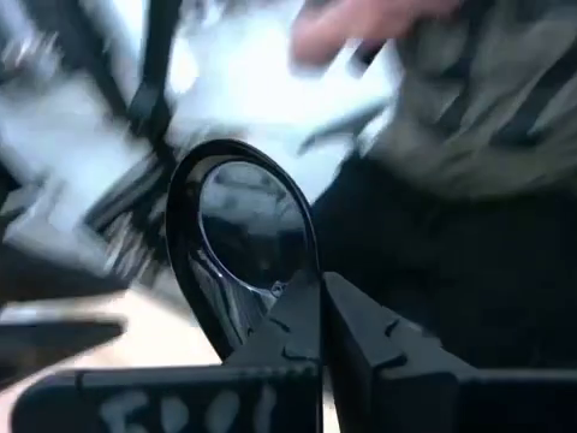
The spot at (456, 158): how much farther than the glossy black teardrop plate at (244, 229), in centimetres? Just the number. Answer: 49.9
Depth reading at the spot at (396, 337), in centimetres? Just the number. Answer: 6.8
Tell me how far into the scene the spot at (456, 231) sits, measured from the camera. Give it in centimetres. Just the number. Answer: 59.7
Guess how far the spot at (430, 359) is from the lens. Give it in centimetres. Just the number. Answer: 6.1
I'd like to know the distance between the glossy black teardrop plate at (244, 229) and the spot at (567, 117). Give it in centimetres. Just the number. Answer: 60.5
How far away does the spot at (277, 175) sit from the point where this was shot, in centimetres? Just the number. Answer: 11.3
